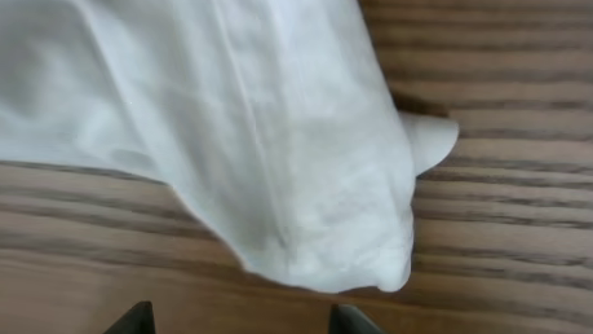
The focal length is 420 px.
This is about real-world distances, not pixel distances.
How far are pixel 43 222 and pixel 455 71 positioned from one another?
158 millimetres

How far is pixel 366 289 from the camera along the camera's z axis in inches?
6.42

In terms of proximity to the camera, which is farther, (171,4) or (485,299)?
(485,299)

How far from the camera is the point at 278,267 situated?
131 mm

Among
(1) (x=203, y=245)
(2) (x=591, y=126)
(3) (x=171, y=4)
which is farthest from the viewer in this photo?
(1) (x=203, y=245)

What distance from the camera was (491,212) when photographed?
0.464ft

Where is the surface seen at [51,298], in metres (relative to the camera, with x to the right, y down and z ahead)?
(-0.114, 0.061, 0.182)

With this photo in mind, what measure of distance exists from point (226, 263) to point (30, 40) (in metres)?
0.102

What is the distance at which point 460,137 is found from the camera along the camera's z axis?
0.129m

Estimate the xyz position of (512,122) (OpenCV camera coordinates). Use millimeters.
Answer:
(61, -13, 126)

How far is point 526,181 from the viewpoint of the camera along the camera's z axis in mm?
135

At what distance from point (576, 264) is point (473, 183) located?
4.9cm

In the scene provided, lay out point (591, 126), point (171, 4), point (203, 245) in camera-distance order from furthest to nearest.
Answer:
1. point (203, 245)
2. point (591, 126)
3. point (171, 4)

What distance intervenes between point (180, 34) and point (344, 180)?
0.197 feet

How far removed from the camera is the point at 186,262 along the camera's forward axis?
163 millimetres

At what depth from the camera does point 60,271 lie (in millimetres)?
172

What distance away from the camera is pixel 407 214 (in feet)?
0.426

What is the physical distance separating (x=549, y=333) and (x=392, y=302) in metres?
0.059

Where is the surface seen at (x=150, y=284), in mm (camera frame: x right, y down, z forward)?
(-62, 49, 171)

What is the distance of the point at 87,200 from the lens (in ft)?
0.496

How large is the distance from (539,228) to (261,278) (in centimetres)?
9.7

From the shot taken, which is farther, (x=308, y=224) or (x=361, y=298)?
(x=361, y=298)

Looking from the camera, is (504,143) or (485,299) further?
(485,299)
